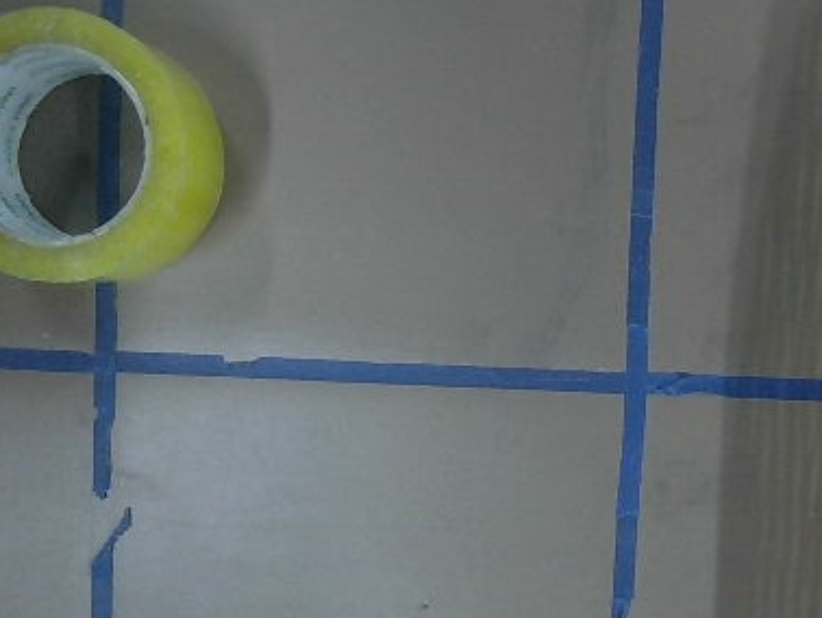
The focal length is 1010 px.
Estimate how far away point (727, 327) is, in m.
0.46
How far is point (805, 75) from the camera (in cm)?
44.8
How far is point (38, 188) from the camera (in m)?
0.46
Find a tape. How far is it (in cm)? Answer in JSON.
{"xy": [18, 57], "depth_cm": 40.7}
